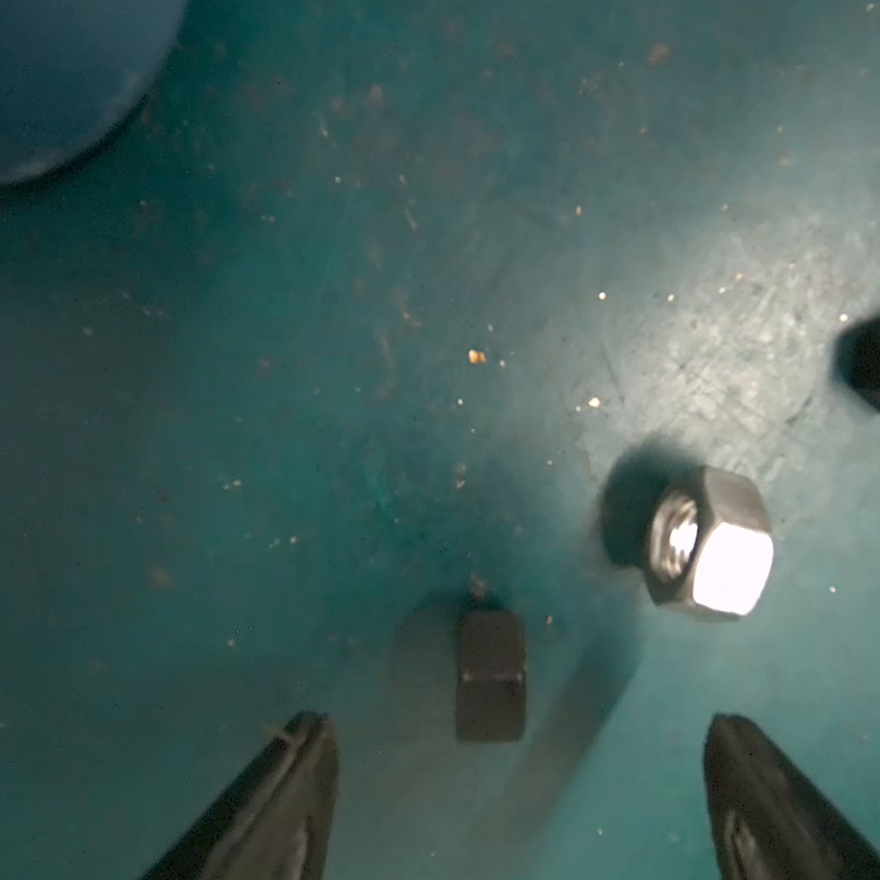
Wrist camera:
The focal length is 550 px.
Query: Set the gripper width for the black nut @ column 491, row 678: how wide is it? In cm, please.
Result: 1 centimeter.
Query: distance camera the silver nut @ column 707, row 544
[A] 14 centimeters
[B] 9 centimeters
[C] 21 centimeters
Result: [B]
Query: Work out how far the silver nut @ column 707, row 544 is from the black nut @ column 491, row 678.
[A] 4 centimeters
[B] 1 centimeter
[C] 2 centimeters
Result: [A]
